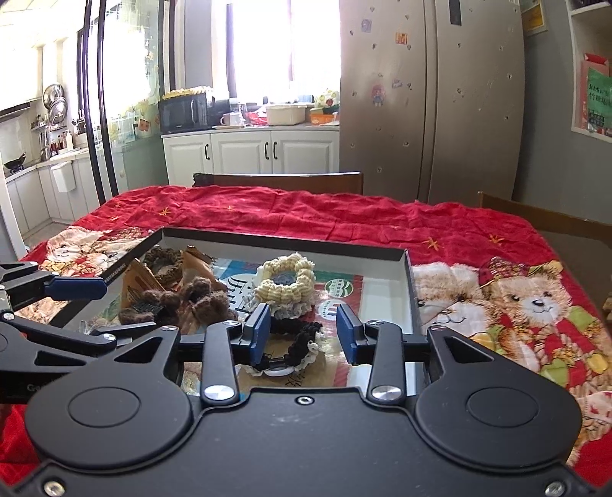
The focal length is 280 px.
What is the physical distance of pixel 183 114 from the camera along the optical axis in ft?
5.846

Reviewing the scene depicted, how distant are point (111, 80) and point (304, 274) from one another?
2157mm

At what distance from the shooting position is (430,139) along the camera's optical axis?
1.154 m

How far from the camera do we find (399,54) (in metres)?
1.011

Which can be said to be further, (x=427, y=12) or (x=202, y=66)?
(x=202, y=66)

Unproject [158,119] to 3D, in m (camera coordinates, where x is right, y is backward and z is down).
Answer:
(-1.116, -1.847, -0.935)

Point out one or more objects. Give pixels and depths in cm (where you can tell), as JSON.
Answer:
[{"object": "black scrunchie", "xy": [302, 340], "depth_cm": 19.7}, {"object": "brown clips", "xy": [212, 307], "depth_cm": 21.8}, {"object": "cream scrunchie", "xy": [285, 281]}, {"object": "wrinkled red teddy-bear cloth", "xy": [344, 214], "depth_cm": 47.0}]

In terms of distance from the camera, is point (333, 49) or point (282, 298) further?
point (333, 49)

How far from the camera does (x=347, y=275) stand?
308 millimetres

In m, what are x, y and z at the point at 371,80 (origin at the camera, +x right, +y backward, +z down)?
(0.301, -1.105, -0.713)

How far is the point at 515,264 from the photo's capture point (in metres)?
0.316

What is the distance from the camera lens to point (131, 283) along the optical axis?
24.5 cm

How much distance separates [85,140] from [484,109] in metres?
3.807

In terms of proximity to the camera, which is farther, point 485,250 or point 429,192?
point 429,192

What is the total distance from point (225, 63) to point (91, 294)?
2361 millimetres

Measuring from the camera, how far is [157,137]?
6.475 feet

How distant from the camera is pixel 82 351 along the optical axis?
0.101m

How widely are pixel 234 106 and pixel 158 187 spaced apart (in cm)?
162.3
